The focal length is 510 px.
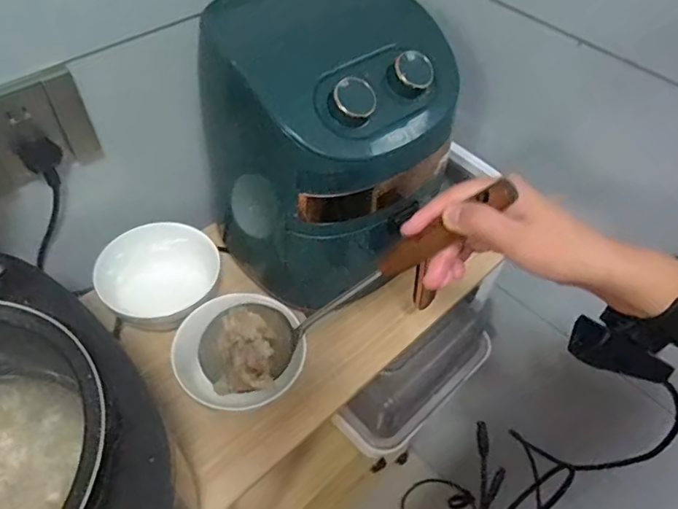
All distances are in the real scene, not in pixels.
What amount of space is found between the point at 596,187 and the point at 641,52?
208 mm

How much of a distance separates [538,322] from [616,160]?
28.3 centimetres

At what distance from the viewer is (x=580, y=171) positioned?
25.47 inches

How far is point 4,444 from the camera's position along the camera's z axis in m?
0.38

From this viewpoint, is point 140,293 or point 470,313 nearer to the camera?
point 140,293

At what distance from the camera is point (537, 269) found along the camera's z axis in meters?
0.33

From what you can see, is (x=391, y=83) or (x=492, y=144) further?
(x=492, y=144)

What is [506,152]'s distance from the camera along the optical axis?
2.288ft

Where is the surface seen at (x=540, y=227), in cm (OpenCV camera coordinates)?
(12.8, -1.7, 32.7)

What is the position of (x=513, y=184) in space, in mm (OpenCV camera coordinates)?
(114, -46, 336)

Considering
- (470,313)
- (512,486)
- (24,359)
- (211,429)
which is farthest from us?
(512,486)

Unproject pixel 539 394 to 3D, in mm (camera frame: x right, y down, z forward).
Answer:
(330, 231, 845)

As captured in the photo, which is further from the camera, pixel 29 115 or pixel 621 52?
pixel 621 52

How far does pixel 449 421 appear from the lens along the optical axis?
101.9 cm

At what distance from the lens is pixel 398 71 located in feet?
1.47

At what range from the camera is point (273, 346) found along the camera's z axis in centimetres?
49.0

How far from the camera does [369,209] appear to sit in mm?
518

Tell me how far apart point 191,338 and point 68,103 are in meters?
0.24

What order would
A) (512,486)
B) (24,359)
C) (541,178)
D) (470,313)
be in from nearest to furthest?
(24,359) < (541,178) < (470,313) < (512,486)

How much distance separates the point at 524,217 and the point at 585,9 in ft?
0.94

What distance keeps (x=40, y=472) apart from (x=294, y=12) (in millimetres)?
439

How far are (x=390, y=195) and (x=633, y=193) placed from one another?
1.060 ft

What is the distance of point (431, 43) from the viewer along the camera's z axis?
47.6cm
